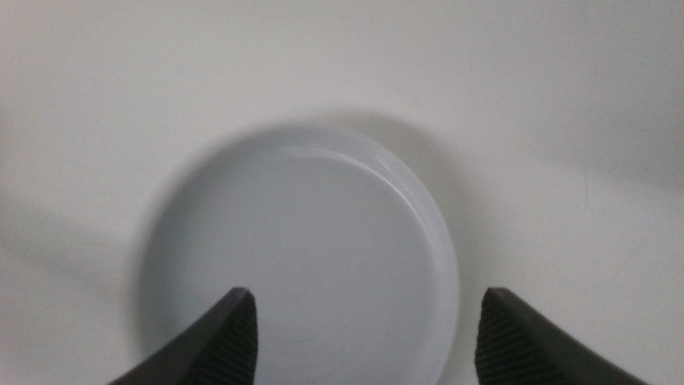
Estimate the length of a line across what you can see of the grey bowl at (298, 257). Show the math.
True span ~ 17.8 cm
Edges: (145, 254), (454, 254)
Apparent span = 454 - 145 = 309 px
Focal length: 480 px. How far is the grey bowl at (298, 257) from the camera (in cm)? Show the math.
Distance from the camera = focal length * true span / apparent span = 480 * 17.8 / 309 = 27.7 cm
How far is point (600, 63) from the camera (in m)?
0.259
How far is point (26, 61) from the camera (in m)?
0.387
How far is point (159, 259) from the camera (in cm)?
28.5
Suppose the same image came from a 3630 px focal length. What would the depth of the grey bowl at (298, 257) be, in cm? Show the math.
Distance from the camera = focal length * true span / apparent span = 3630 * 17.8 / 309 = 209.1 cm
